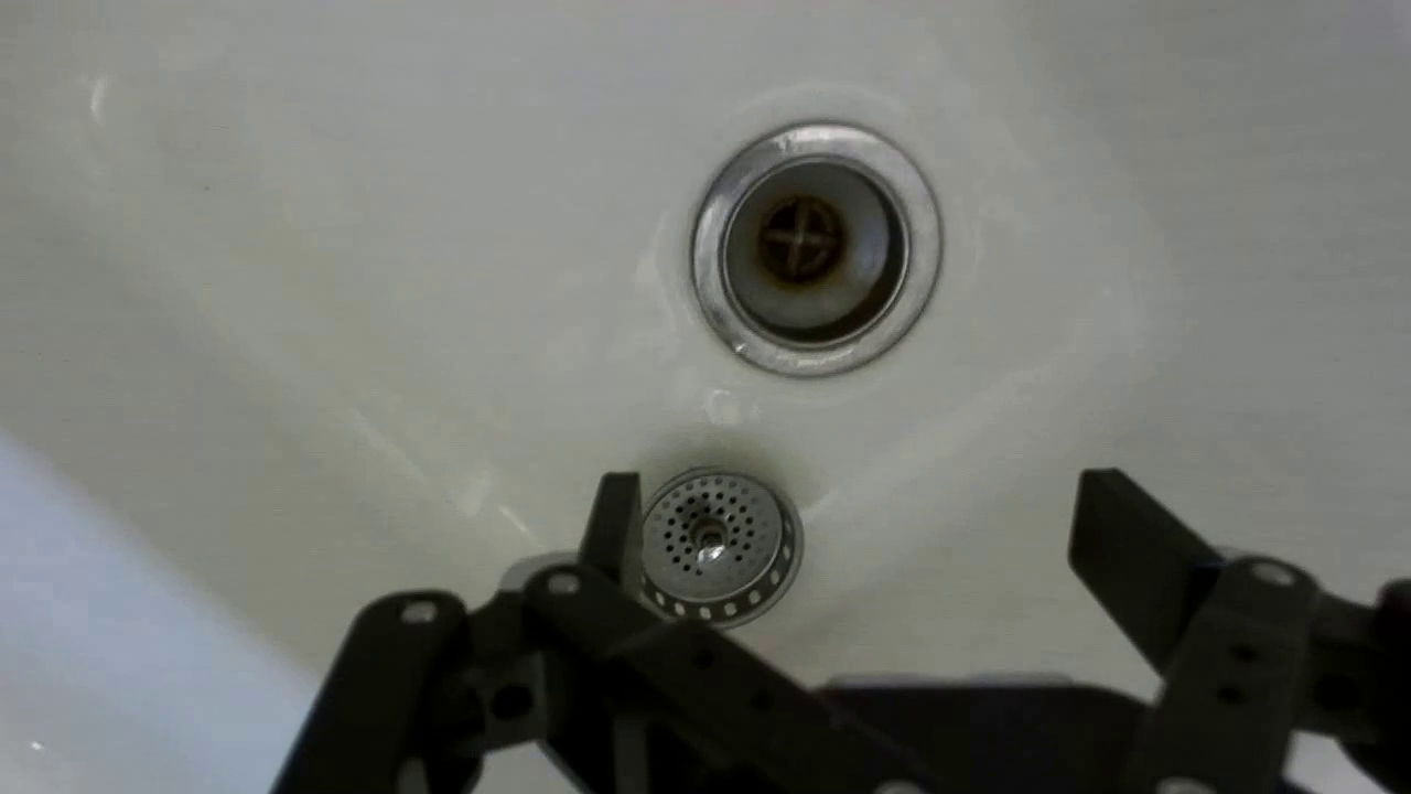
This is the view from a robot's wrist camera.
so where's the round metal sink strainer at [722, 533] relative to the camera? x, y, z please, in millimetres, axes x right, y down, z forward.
(6, 64, 394)

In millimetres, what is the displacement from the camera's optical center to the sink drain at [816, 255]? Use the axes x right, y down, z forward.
(48, -66, 366)

